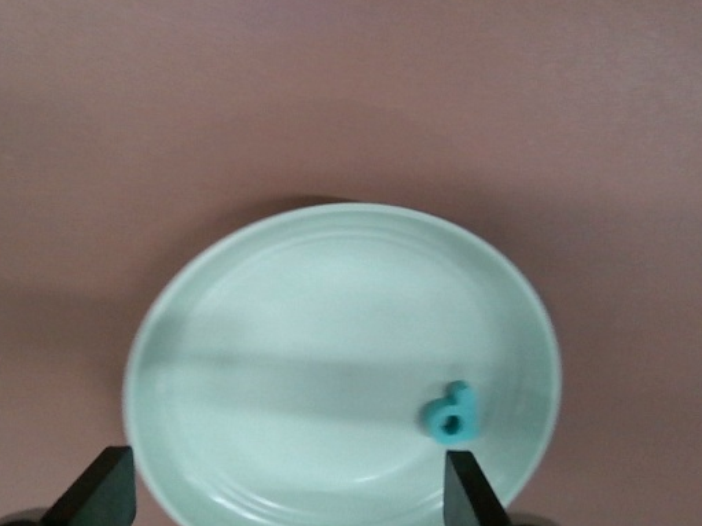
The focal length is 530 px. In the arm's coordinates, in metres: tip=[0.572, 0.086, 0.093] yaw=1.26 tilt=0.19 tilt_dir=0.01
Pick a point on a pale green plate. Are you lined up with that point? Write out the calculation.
Pale green plate: pixel (293, 352)
Spot straight below the gripper: (292, 336)
Gap right in the picture ≈ 0.001 m
Gap up in the picture ≈ -0.008 m
Picture right, in the arm's axes = (cos(yaw), sin(yaw)) = (cos(1.26), sin(1.26)) = (0.306, 0.952)
Picture up, in the arm's axes = (-sin(yaw), cos(yaw)) = (-0.952, 0.306)
Move = gap right × picture right + gap up × picture up = 0.001 × (0.306, 0.952) + (-0.008) × (-0.952, 0.306) = (0.008, -0.001) m
Goal = tip + move = (0.572, 0.086) + (0.008, -0.001) = (0.580, 0.085) m
Length of the move = √(0.008² + (-0.001)²) = 0.008 m
Lined up (within 0.02 m)? 0.008 < 0.02, so yes
